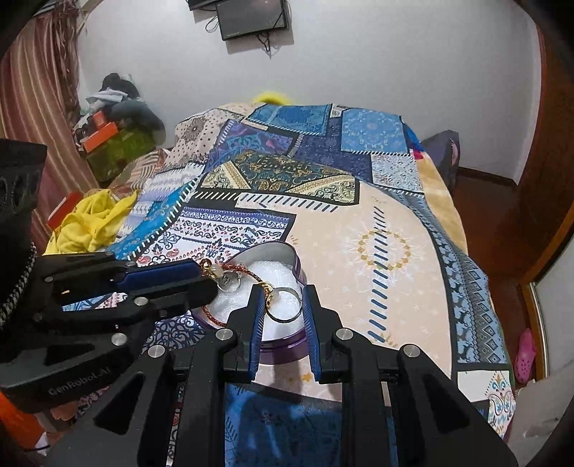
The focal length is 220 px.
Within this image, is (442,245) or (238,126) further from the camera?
(238,126)

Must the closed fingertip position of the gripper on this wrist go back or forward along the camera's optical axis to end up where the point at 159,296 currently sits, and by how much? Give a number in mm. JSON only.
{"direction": "back", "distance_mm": 29}

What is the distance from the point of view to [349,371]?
61 millimetres

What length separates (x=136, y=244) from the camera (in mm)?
260

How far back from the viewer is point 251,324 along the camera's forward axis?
8.6cm

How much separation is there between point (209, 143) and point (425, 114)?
133.8cm

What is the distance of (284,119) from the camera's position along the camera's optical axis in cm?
66.6

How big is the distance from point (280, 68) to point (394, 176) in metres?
1.08

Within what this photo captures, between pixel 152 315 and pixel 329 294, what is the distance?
137 millimetres

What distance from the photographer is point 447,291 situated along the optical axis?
0.490 feet

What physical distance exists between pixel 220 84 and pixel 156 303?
1.53 m

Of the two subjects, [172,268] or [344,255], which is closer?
[172,268]

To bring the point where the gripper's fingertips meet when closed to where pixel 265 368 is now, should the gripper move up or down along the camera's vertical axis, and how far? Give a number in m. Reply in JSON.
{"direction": "down", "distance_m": 0.058}

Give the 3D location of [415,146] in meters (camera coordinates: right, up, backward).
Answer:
(0.383, 0.254, -0.499)

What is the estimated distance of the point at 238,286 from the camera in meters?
0.18

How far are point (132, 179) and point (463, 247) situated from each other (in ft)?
4.26

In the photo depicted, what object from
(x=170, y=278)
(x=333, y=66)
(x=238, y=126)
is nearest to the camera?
(x=170, y=278)

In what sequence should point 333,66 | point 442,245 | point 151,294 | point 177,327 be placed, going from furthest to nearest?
point 333,66
point 442,245
point 177,327
point 151,294

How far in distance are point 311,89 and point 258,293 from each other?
138.8 centimetres

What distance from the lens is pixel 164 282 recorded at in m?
0.12

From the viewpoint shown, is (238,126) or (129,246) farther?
(238,126)

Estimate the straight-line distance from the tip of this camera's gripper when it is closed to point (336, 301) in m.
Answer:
0.06

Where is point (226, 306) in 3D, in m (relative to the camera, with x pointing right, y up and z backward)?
(-0.042, -0.055, -0.169)

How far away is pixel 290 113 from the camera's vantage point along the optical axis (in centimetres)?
69.0

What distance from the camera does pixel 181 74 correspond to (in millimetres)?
1124

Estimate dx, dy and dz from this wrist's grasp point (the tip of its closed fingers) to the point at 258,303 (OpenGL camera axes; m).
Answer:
(-0.011, 0.005, 0.028)

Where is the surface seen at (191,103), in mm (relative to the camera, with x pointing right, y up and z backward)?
(-637, 959, -1297)
